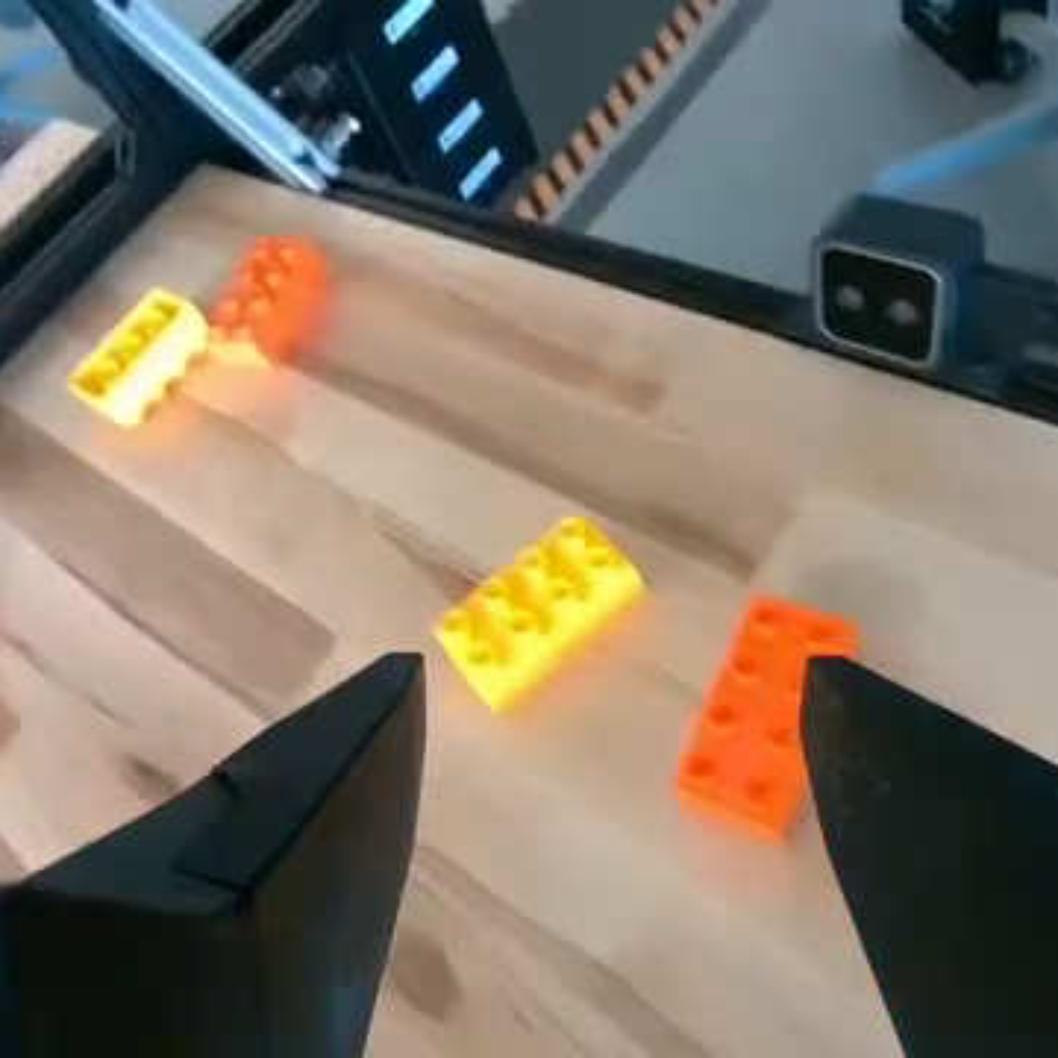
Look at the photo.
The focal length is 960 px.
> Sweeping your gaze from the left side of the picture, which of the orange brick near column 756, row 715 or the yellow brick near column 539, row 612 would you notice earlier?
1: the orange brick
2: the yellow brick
2
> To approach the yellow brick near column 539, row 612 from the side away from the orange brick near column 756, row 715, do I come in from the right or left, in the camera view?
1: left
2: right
1
